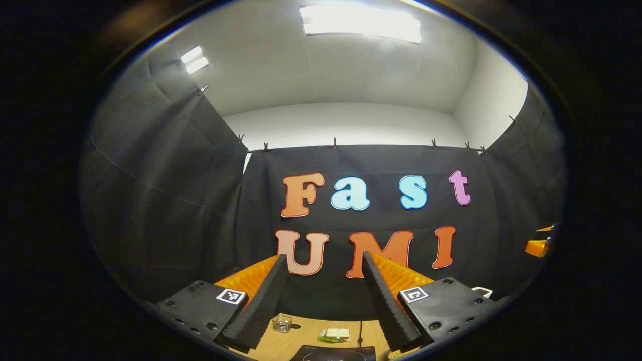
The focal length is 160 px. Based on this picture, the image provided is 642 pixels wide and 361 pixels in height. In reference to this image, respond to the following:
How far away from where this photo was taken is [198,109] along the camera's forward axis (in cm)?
57.4

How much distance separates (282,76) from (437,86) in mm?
2099

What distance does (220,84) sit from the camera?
5.191 ft

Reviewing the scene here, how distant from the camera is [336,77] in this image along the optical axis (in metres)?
1.656

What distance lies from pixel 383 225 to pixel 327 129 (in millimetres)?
1456

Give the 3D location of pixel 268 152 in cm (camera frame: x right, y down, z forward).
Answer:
(-36.7, -22.6, 107.3)

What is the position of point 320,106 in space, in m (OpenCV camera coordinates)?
(-0.006, -1.184, 2.031)

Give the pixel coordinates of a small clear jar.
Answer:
[282,323]

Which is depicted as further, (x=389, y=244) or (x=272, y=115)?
(x=272, y=115)

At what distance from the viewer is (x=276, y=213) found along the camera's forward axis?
2.811 ft

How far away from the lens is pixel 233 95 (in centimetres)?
185.5

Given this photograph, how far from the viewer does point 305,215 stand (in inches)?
32.20

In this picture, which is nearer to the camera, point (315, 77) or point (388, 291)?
point (388, 291)

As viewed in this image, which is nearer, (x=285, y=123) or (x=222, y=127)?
(x=222, y=127)

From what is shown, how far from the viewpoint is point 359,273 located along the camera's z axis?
2.082 feet

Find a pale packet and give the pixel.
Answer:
(335, 335)

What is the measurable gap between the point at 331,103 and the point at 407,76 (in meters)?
1.172

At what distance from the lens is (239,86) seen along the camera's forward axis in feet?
5.627

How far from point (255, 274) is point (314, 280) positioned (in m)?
0.756
